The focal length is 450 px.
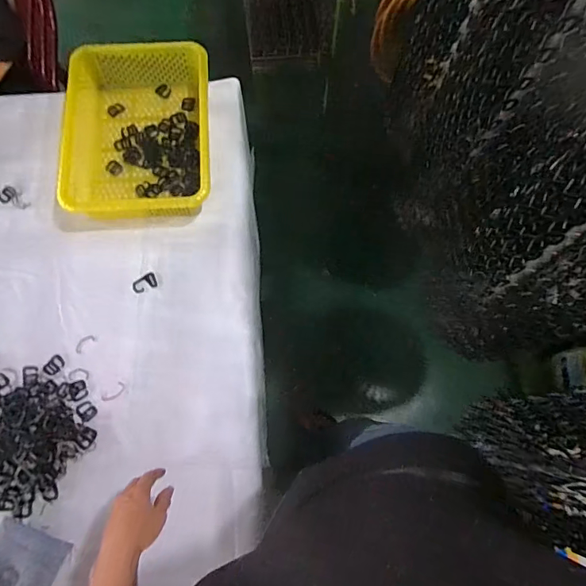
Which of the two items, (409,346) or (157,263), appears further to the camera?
(409,346)

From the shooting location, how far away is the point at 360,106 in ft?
4.932

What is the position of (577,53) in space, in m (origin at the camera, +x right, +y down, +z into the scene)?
(0.361, -0.304, 0.574)

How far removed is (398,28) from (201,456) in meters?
1.224

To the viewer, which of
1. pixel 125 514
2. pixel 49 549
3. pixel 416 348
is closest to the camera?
pixel 125 514

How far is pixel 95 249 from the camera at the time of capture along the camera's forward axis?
834 mm

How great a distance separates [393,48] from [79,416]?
1.245 m

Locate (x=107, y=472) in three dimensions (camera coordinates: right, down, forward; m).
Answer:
(-0.292, 0.282, 0.712)

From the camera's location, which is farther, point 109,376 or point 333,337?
point 333,337

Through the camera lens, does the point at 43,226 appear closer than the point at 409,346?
Yes

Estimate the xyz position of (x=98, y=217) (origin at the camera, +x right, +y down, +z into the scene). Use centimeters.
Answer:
(-36.5, -14.3, 85.1)

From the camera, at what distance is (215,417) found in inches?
29.48

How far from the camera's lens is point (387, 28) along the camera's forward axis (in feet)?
4.200

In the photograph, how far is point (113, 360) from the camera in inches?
30.26

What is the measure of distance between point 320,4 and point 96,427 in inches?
59.38

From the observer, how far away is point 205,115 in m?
0.849

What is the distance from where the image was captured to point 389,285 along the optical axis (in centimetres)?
149.3

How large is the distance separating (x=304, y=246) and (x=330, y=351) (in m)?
0.417

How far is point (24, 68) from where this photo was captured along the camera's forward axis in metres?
0.994

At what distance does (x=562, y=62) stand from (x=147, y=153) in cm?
71.5

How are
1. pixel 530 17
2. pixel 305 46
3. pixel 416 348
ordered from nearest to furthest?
pixel 530 17, pixel 416 348, pixel 305 46

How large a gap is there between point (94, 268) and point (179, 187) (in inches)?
8.65

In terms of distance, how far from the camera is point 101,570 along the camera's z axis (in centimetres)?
47.2
